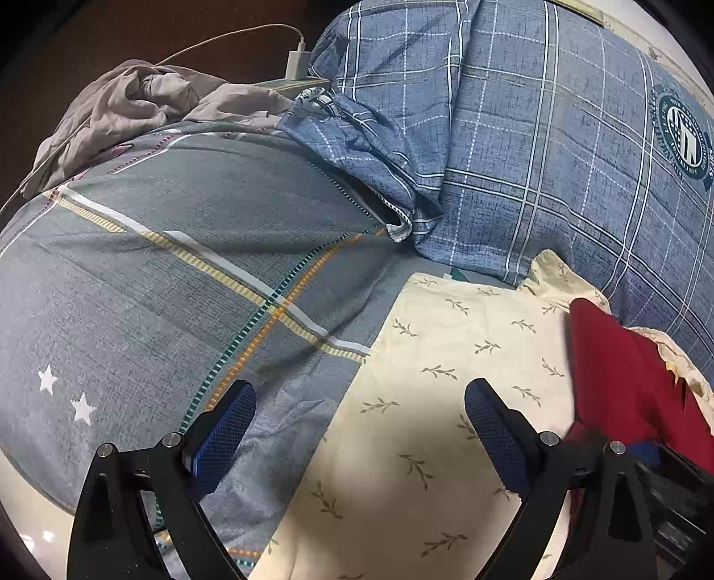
Question: Which is the more faraway one, the point at 422,343 or the point at 400,249?
Answer: point at 400,249

Question: Compute the depth difference, the point at 419,146 minus the point at 174,354. Measure in cm.
Answer: 14.0

Question: What's the z-distance of the point at 454,103 from the camera, in cm?
Answer: 25.1

Question: how far apart the point at 383,88 and the point at 419,146
Measure in cm.
Answer: 10.7

Question: How far is the point at 383,88 from where the picture was taken, in cm?
Answer: 27.3

Question: What is the distance between the camera and the point at 232,498, in cm?
Answer: 12.0

